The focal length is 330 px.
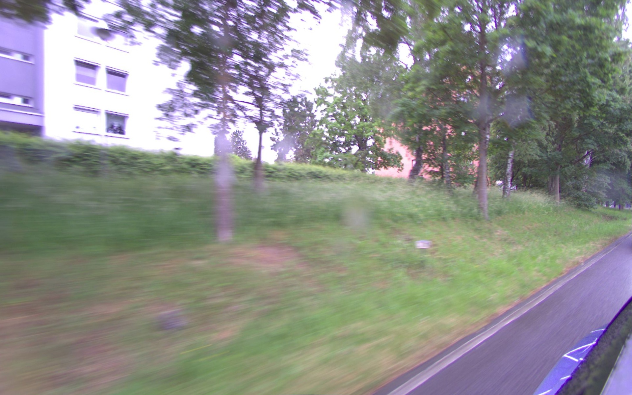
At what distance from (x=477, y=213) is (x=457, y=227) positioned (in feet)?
6.12

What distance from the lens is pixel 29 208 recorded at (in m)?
5.05

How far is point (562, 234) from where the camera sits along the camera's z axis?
11.9 metres

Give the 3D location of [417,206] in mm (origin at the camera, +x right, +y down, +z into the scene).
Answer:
(3315, 379, 10224)

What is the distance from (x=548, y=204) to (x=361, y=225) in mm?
15876

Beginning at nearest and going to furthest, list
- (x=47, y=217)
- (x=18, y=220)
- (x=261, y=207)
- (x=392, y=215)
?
(x=18, y=220) → (x=47, y=217) → (x=261, y=207) → (x=392, y=215)

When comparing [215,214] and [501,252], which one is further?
[501,252]

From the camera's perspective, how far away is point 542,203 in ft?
58.0

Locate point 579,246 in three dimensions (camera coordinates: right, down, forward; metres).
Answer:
(7.77, 1.46, 9.46)

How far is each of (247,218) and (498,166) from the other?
23.9m

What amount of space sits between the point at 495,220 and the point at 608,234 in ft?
17.0

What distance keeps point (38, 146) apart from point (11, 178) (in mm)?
6804

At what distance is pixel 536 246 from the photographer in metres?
9.16

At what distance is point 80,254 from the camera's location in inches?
167

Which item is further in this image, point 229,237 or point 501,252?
point 501,252

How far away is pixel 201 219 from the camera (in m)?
5.63

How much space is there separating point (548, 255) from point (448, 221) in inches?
110

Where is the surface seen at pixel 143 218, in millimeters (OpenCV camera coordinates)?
(-2603, 372, 5047)

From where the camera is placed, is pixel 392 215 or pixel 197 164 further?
pixel 197 164

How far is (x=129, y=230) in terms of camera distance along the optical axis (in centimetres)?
472

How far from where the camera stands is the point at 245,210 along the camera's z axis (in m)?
6.32

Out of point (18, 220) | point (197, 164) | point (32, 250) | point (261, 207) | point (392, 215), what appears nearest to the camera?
point (32, 250)

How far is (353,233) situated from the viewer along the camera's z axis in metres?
7.41
